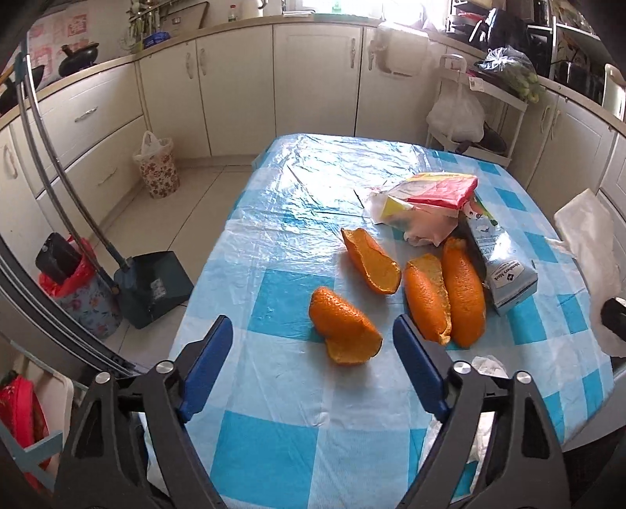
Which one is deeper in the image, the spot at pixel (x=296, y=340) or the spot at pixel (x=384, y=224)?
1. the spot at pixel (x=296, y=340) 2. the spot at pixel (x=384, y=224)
2
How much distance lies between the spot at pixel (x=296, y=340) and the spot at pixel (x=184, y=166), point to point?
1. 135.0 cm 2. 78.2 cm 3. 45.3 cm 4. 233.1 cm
1
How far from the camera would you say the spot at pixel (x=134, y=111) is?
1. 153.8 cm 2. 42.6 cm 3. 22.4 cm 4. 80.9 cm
4
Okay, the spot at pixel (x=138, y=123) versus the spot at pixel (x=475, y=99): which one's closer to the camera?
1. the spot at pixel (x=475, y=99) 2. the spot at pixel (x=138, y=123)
1
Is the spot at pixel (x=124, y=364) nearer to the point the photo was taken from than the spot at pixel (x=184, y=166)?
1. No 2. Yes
2
